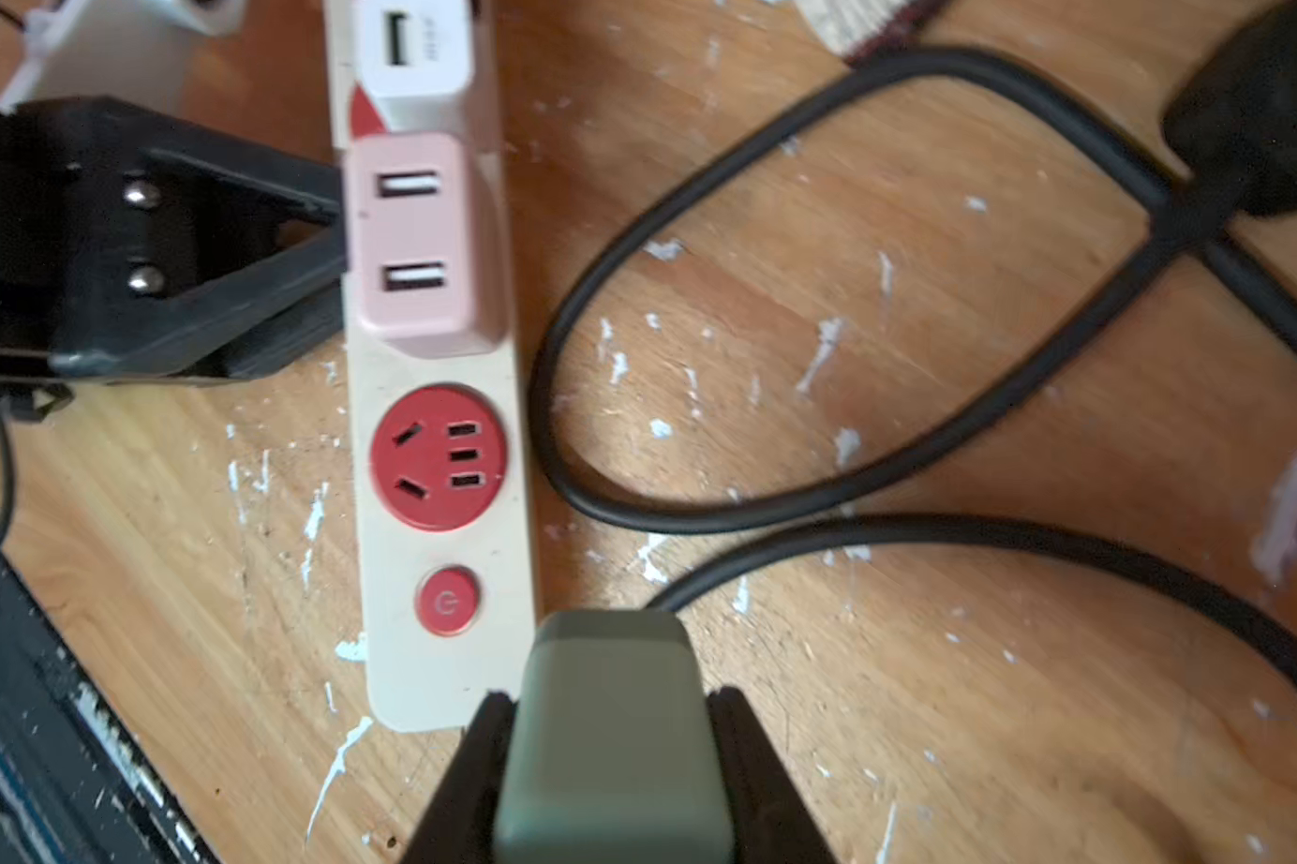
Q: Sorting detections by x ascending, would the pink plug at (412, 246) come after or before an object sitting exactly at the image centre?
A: before
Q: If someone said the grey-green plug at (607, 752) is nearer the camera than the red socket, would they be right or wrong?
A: right
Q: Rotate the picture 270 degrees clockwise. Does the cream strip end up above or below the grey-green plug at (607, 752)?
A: below
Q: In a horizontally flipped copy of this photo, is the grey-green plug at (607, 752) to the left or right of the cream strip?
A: left
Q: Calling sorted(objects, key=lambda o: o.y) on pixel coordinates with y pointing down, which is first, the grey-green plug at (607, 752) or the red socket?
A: the red socket
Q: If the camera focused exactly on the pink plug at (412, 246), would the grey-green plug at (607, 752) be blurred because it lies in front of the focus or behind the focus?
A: in front of the focus
